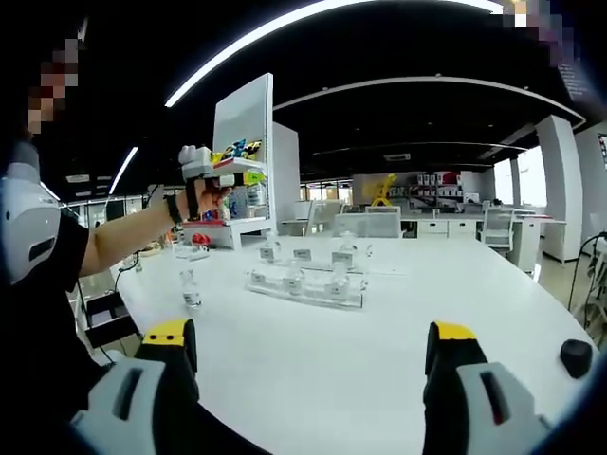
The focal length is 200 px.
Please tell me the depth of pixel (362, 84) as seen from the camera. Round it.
229cm
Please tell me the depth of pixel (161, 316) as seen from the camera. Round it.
35cm
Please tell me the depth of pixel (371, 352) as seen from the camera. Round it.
26cm
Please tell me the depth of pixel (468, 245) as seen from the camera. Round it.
82cm
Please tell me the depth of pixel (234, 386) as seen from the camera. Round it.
19cm
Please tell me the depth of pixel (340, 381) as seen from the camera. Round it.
21cm
